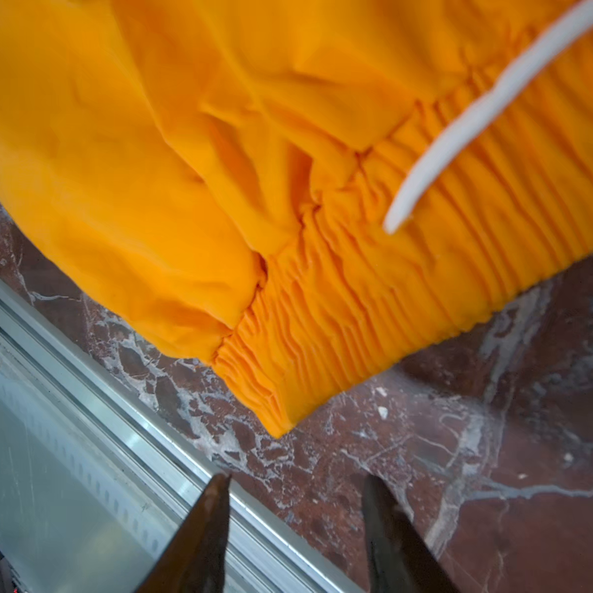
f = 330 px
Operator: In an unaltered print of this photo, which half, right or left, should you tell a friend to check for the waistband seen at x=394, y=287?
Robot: right
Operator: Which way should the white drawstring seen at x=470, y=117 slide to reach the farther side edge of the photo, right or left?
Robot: left
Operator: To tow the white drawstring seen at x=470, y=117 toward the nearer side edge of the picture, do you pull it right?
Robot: yes
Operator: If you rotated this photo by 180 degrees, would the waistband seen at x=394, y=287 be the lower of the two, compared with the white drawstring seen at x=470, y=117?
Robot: no
